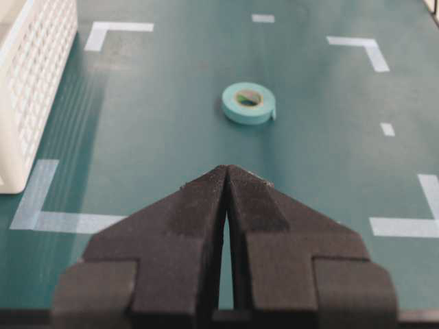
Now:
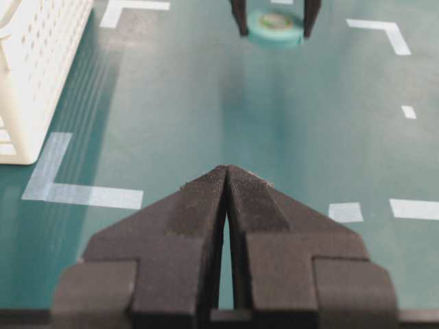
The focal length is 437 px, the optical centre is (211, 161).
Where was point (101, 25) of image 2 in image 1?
[86, 48]
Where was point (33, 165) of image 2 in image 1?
[21, 194]
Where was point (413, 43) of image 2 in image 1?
[392, 60]
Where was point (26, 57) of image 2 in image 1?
[11, 90]
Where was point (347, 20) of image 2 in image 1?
[327, 37]
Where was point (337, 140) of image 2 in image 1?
[318, 159]
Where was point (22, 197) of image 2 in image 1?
[11, 227]
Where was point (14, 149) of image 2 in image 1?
[2, 178]
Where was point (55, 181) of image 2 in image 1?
[43, 209]
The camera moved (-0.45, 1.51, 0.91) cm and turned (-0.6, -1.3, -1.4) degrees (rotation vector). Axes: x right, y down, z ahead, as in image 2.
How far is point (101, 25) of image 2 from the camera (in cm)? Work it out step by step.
Same point in image 1: (86, 48)
Lens distortion: small
Without the rotation = (86, 48) rotated by (0.6, 1.3, 1.4) degrees = (99, 41)
Shift in y = 41 − 25 = 16 px
Pixels from centre = 41 − 161 = -120 px
Depth = (focal length × move down − pixels from centre × move ahead) ÷ shift = (437 × 1.51 − (-120) × 0.91) ÷ 16 = (659.87 − (-109.2)) ÷ 16 = 769.07 ÷ 16 = 48.1 cm
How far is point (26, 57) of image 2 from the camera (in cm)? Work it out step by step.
Same point in image 1: (11, 90)
Lens distortion: small
Without the rotation = (11, 90) rotated by (0.6, 1.3, 1.4) degrees = (24, 81)
Shift in y = 81 − 57 = 24 px
Pixels from centre = 81 − 161 = -80 px
Depth = (focal length × move down − pixels from centre × move ahead) ÷ shift = (437 × 1.51 − (-80) × 0.91) ÷ 24 = (659.87 − (-72.8)) ÷ 24 = 732.67 ÷ 24 = 30.5 cm
